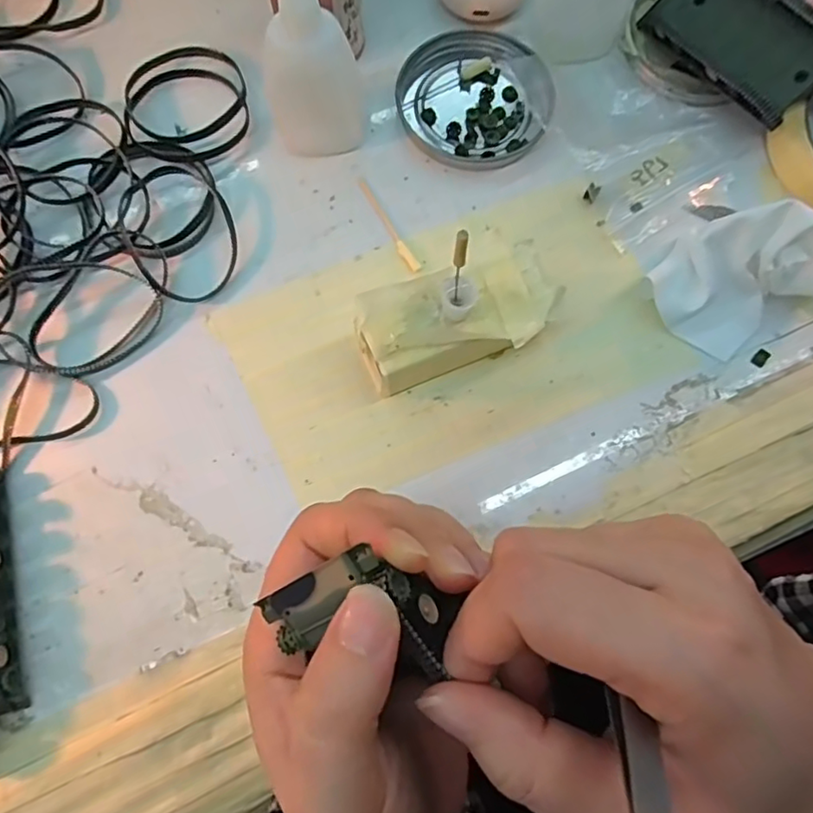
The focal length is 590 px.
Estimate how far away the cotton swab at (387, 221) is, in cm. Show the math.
Edges: (358, 181), (417, 271)
Physical size ≈ 5.3 cm
Apparent size = sqrt((417 - 358)^2 + (271 - 181)^2) = 108 px
Distance = focal length * physical size / apparent size = 590 * 5.3 / 108 = 29.0 cm
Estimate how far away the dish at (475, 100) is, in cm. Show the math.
Edges: (395, 100), (555, 100)
Physical size ≈ 8.3 cm
Apparent size = 555 - 395 = 160 px
Distance = focal length * physical size / apparent size = 590 * 8.3 / 160 = 30.6 cm
